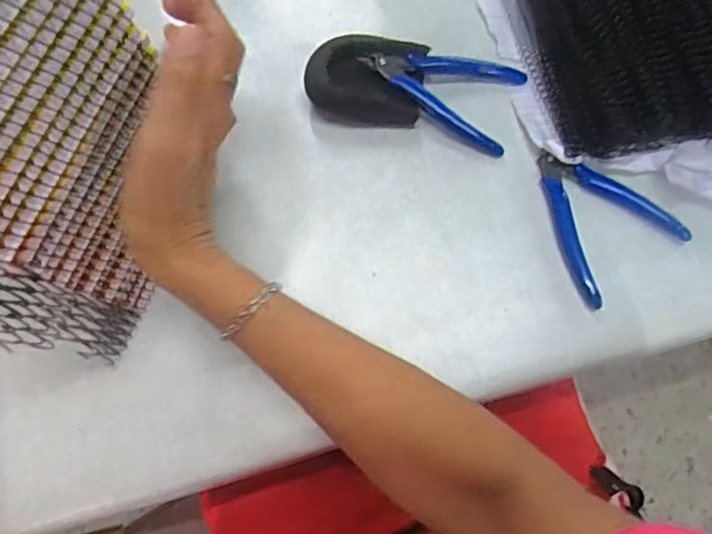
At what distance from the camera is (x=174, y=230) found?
0.991ft

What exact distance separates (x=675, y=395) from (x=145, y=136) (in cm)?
117.1

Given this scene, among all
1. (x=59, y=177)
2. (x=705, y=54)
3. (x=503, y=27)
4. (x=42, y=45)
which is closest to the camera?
(x=42, y=45)

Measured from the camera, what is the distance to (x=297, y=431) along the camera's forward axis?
378 mm

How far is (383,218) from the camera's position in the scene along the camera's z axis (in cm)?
40.4

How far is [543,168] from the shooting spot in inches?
15.75

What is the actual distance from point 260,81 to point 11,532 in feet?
1.06

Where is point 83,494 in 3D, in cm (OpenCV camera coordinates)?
(-16.1, 13.4, 37.1)

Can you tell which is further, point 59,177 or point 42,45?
point 59,177

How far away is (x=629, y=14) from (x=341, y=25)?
21.0 centimetres

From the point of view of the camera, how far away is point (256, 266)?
1.315ft

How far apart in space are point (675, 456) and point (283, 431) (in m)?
1.05

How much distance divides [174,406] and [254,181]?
158mm

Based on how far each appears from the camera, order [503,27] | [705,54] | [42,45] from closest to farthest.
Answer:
[42,45]
[705,54]
[503,27]

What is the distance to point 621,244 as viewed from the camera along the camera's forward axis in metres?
0.38

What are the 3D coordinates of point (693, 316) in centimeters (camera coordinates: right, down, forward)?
(22.8, 3.3, 37.9)

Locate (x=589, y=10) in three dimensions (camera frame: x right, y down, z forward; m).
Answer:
(0.164, -0.180, 0.384)

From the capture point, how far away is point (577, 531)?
28.0 cm

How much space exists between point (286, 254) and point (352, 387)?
0.12 meters

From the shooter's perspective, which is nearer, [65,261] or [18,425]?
[65,261]

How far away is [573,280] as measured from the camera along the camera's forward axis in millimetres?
382

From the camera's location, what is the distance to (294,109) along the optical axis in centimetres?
42.2
